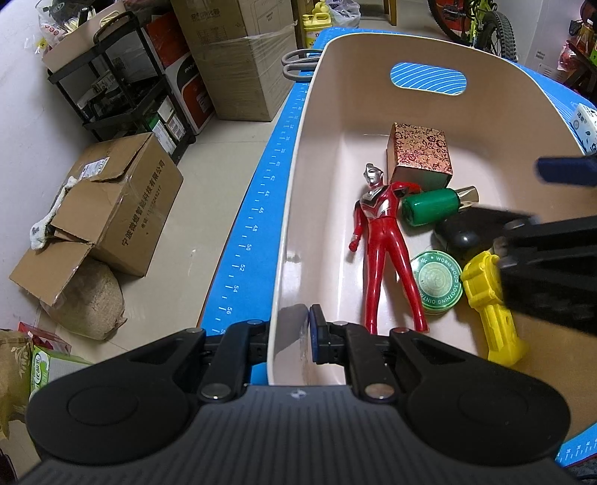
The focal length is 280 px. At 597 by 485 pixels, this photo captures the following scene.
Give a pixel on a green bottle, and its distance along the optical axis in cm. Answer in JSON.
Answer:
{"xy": [431, 207], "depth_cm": 21.5}

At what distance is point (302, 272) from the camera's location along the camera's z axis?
143mm

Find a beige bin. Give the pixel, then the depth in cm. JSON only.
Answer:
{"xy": [299, 157], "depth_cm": 13.1}

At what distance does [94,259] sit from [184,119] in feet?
2.019

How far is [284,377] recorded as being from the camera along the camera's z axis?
0.322ft

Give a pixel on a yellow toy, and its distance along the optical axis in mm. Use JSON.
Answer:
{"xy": [493, 306], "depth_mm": 166}

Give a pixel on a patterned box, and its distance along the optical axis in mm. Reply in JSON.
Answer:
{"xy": [420, 157], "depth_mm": 223}

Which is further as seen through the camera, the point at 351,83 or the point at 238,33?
the point at 238,33

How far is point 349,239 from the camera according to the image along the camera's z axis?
9.25 inches

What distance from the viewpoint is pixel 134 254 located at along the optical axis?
716 millimetres

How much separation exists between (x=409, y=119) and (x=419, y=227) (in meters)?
0.127

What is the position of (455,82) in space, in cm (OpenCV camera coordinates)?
(24.3, -25.1, 33.0)

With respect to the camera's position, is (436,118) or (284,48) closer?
(436,118)

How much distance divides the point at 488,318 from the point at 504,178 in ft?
0.536

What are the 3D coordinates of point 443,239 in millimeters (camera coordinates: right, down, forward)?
(119, -4, 209)

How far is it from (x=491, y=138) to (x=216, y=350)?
32.5 cm

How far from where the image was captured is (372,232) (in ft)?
0.690

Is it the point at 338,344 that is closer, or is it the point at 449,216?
the point at 338,344

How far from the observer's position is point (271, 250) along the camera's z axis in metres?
0.242

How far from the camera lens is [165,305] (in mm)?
726

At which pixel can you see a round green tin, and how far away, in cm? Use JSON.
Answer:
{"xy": [437, 282], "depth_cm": 19.1}

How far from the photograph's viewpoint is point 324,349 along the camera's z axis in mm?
97
